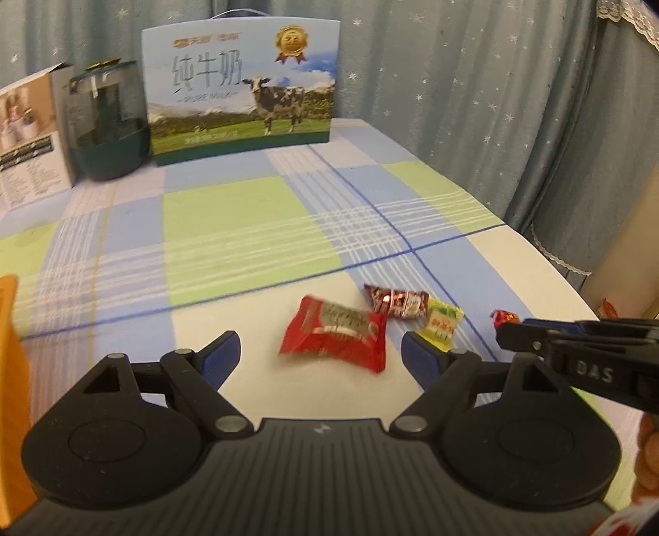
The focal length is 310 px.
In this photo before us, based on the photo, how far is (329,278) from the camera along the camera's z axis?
0.25m

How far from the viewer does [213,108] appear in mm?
367

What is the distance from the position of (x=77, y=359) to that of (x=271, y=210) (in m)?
0.24

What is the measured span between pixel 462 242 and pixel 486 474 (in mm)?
300

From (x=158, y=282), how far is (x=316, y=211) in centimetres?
17.4

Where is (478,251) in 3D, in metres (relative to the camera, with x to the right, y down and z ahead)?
(0.169, -0.010, 0.301)

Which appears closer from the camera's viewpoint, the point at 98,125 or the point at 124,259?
the point at 124,259

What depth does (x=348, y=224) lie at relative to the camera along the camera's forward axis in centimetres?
31.1

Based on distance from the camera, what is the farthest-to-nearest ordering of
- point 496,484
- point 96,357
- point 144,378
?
1. point 96,357
2. point 144,378
3. point 496,484

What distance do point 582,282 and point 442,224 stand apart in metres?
1.20

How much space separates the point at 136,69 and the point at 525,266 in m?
0.55

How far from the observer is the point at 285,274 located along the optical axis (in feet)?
0.83

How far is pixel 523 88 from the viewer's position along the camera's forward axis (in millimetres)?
728

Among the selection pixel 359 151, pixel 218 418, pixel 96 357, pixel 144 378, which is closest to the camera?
pixel 218 418

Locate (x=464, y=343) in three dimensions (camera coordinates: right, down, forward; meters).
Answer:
(0.111, 0.064, 0.216)

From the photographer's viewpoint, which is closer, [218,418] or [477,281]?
[218,418]

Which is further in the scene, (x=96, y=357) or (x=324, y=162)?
(x=324, y=162)

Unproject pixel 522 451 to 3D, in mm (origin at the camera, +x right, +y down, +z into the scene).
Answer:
(41, 39, 43)

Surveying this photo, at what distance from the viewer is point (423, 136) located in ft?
2.69

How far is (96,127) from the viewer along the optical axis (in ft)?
0.98

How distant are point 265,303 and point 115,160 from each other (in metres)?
0.31

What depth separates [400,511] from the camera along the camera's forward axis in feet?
0.12

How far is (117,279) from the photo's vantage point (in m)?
0.23
